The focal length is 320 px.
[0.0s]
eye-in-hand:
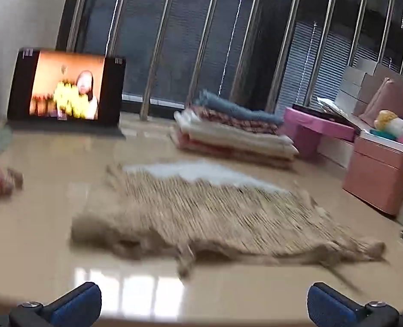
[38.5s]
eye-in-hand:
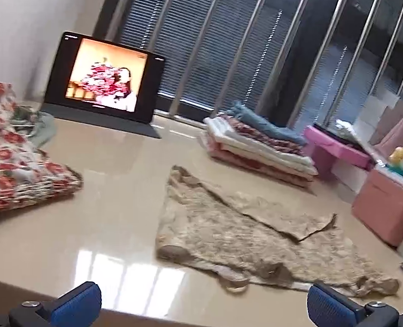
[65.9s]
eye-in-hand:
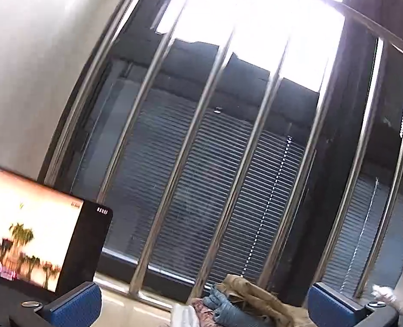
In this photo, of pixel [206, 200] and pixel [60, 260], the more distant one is pixel [206, 200].
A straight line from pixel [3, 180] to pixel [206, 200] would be 44.8 centimeters long.
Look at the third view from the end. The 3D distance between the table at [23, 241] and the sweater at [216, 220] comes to 22.5 centimeters.
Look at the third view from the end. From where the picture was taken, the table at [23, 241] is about 25.0 centimeters away.
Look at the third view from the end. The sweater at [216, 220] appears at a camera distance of 38.5 centimeters.
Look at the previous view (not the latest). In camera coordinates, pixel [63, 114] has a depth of 67.2 centimeters.
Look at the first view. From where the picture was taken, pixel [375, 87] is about 87.3 centimeters away.
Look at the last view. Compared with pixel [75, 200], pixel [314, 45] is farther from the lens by 25.2 centimeters.
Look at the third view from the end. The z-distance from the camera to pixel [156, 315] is 20.5 centimeters.
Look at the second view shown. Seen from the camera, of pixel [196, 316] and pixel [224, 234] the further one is pixel [224, 234].
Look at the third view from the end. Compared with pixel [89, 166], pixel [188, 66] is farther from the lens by 52.1 centimeters.
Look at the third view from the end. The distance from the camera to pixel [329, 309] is 10.7 centimeters.
